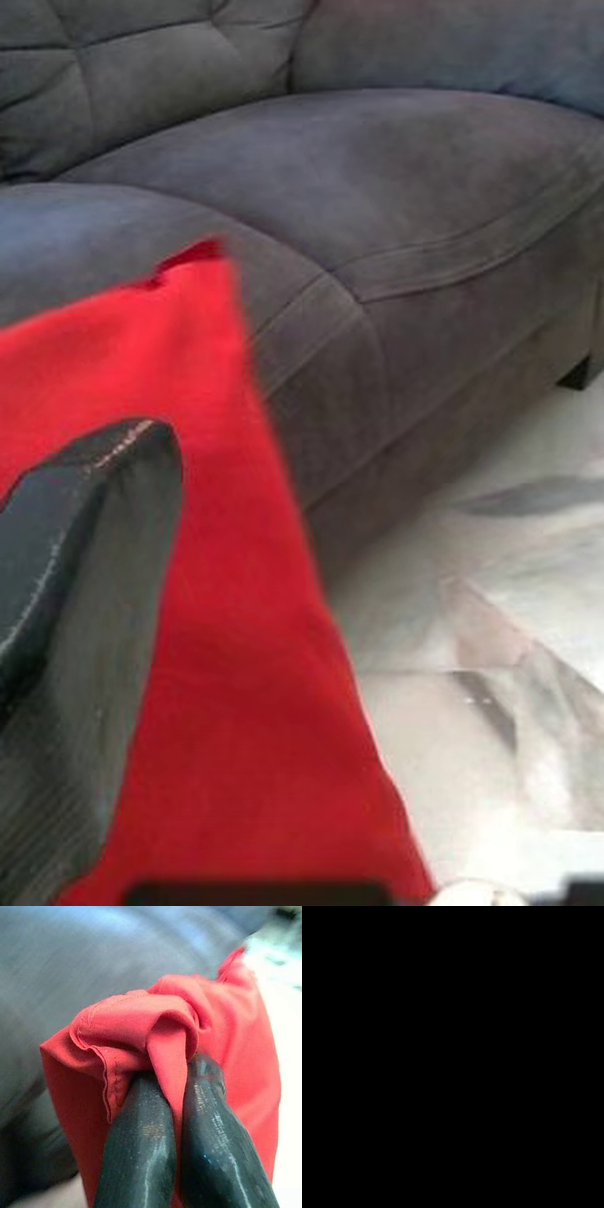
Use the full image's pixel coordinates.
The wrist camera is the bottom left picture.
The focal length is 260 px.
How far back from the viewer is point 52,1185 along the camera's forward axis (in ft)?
0.809

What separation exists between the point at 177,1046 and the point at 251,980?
0.337 ft

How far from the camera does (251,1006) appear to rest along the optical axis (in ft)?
0.429

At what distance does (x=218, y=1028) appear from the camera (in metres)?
0.108

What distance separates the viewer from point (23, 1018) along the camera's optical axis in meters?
0.205

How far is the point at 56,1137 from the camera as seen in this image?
209 mm

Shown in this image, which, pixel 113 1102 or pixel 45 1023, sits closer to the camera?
pixel 113 1102

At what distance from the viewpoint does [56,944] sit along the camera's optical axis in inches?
11.88

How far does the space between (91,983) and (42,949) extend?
69 millimetres

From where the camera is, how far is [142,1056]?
74 mm

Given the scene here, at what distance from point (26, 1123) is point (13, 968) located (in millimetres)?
153

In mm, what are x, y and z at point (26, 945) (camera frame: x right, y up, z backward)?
(-139, 124, -279)

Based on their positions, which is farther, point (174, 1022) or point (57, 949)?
point (57, 949)

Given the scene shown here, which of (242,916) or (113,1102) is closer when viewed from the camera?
(113,1102)

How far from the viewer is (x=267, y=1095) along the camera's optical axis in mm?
129

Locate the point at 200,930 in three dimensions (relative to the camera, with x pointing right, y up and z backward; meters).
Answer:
(0.127, 0.325, -0.651)
